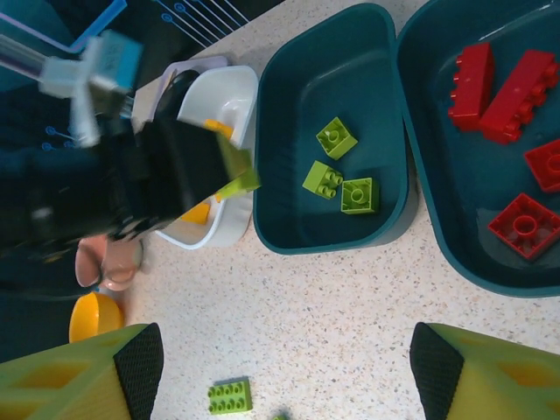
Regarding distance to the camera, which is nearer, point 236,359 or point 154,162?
point 154,162

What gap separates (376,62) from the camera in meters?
0.380

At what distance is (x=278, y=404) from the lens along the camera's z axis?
1.217ft

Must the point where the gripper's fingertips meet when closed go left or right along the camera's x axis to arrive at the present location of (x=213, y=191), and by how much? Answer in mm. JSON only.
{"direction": "left", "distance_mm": 44}

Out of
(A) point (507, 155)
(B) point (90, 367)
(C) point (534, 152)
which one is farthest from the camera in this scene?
(A) point (507, 155)

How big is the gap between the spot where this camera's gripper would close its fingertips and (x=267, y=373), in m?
0.331

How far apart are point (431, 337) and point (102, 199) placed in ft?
0.591

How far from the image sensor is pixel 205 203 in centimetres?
51.4

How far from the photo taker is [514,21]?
0.295m

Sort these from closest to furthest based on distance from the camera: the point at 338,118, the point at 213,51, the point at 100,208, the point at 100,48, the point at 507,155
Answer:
the point at 100,208 < the point at 100,48 < the point at 507,155 < the point at 338,118 < the point at 213,51

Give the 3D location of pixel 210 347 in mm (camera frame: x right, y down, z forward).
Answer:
(-95, 180, 457)

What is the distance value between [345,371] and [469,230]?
175 millimetres

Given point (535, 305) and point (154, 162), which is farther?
point (535, 305)

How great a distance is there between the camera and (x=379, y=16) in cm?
32.2

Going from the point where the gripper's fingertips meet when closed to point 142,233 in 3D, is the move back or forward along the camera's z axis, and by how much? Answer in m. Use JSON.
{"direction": "forward", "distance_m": 0.125}

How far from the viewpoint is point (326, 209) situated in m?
0.382

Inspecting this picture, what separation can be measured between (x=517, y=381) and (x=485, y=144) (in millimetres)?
273

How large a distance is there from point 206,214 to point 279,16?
0.318 m

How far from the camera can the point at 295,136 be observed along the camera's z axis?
42.9 cm

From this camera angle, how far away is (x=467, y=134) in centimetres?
30.2

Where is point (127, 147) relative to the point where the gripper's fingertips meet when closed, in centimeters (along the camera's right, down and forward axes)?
(-8.6, -7.1, 9.5)

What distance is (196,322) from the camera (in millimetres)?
485

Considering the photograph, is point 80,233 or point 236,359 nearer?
point 80,233

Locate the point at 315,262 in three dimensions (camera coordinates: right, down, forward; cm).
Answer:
(3.8, 5.4, 38.1)

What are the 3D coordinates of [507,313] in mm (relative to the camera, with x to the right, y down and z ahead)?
(173, 77, 260)

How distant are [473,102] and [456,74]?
0.034 meters

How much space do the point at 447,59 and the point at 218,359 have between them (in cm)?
43.1
